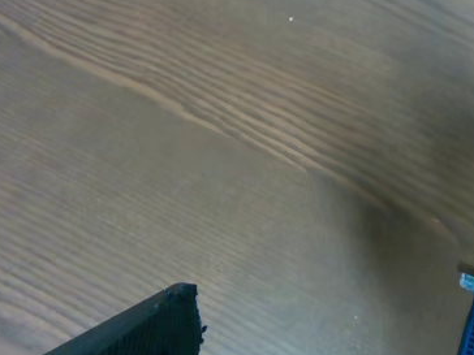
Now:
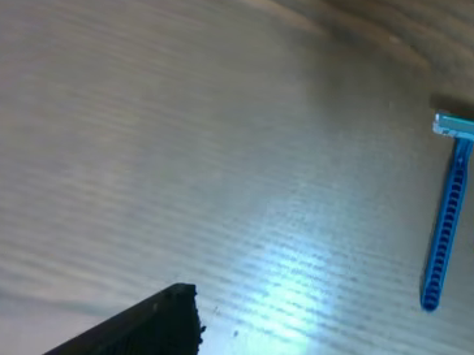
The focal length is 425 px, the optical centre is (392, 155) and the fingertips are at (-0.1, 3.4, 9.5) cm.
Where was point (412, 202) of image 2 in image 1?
[438, 344]
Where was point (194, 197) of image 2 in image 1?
[272, 315]
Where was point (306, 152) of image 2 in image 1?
[364, 291]
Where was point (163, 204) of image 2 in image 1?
[247, 317]
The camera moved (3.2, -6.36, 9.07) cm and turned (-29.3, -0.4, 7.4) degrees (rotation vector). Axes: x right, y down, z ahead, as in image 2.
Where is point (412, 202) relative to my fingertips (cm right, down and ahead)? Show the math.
In image 1: (438, 344)
Lens distortion: small
Corrected for the turn = (438, 344) rotated by (29.3, 0.4, -7.4) degrees = (446, 109)
Parallax in y = 109 - 202 = -93 px
Pixels from centre = 109 - 155 = -46 px
Depth = (focal length * move down - pixels from centre * move ahead) / parallax = (425 * (-6.36) - (-46) * 9.07) / (-93) = (-2703 - (-417.22)) / (-93) = -2285.78 / (-93) = 24.6 cm
Right of the camera = (x - centre x) * depth / focal length = (412 - 392) * 24.6 / 425 = 1.2 cm
Down from the camera = (y - centre y) * depth / focal length = (202 - 155) * 24.6 / 425 = 2.7 cm
Offset = (right, down, depth) - fingertips = (1.2, 2.7, 24.6) - (-0.1, 3.4, 9.5) = (1.3, -0.7, 15.1) cm
Between the fingers? no
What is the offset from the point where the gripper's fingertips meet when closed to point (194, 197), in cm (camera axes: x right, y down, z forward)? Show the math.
In image 1: (272, 315)
Lens distortion: small
Corrected for the turn = (272, 315) rotated by (29.3, 0.4, -7.4) degrees = (289, 104)
Parallax in x = 289 - 194 = 95 px
Pixels from centre = 289 - 392 = -103 px
Depth = (focal length * move right - pixels from centre * move ahead) / parallax = (425 * 3.2 - (-103) * 9.07) / 95 = (1360 - (-934.21)) / 95 = 2294.21 / 95 = 24.1 cm
Right of the camera = (x - centre x) * depth / focal length = (194 - 392) * 24.1 / 425 = -11.2 cm
Down from the camera = (y - centre y) * depth / focal length = (197 - 155) * 24.1 / 425 = 2.4 cm
Offset = (right, down, depth) - fingertips = (-11.2, 2.4, 24.1) - (-0.1, 3.4, 9.5) = (-11.1, -1.0, 14.6) cm
Between the fingers? no
